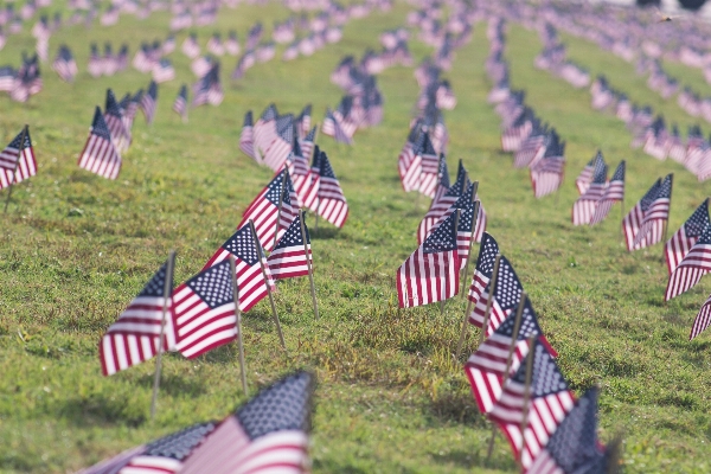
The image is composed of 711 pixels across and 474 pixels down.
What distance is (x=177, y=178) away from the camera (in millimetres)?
21938

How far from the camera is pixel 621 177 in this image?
20.5m

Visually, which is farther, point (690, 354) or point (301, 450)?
point (690, 354)

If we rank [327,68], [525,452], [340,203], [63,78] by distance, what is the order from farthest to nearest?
[327,68] > [63,78] > [340,203] > [525,452]

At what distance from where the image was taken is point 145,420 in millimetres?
9461

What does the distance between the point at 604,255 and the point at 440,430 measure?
36.4 ft

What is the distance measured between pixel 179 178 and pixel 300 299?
855 cm

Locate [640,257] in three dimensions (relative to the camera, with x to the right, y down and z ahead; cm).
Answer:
(656, 48, 2012)

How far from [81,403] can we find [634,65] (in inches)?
2960

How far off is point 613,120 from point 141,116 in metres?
26.5

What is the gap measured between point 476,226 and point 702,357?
4493mm

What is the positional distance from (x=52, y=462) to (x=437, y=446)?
4040 millimetres

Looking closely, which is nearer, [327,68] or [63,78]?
[63,78]

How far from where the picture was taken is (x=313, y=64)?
191 feet

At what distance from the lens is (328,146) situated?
104 feet

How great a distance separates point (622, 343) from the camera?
1416 centimetres

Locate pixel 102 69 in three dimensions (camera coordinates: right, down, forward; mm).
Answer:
(-12795, -8480, 44188)

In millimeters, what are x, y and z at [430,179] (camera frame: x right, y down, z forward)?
(1822, -1392, 21156)

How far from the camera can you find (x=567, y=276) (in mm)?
17844

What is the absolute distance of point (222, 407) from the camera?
1003 centimetres

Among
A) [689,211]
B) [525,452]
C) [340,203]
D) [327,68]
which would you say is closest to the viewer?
[525,452]

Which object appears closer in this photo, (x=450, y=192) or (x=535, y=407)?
(x=535, y=407)

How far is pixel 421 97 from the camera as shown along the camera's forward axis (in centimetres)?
4034
